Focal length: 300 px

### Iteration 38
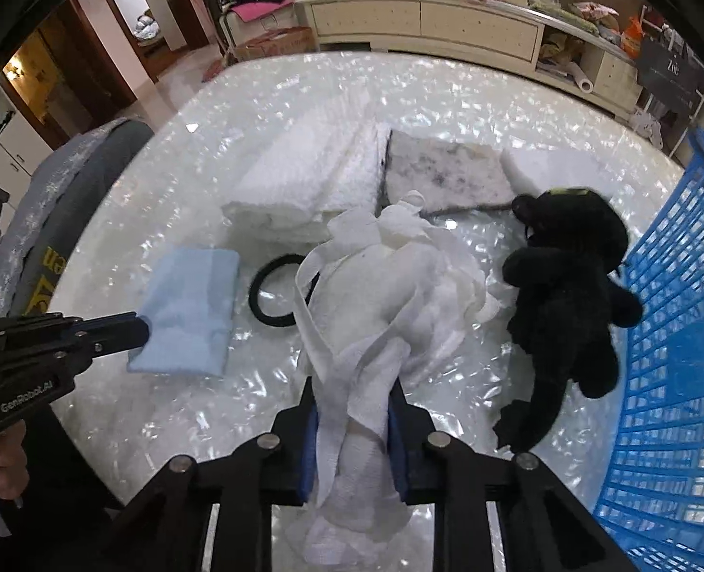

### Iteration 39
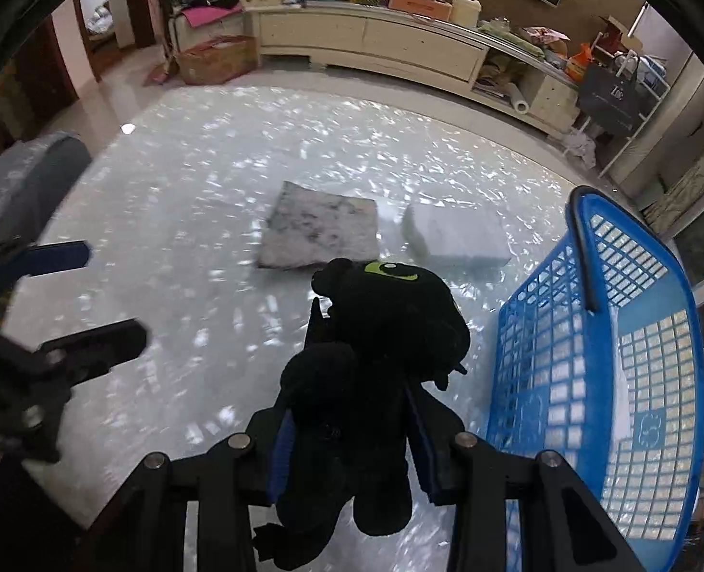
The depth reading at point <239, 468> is 6.1 cm.
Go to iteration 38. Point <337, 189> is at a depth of 17.3 cm.
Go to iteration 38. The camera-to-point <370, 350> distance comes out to 9.3 cm.
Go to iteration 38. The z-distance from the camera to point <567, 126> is 23.2 cm.
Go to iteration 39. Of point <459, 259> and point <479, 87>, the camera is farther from point <479, 87>.
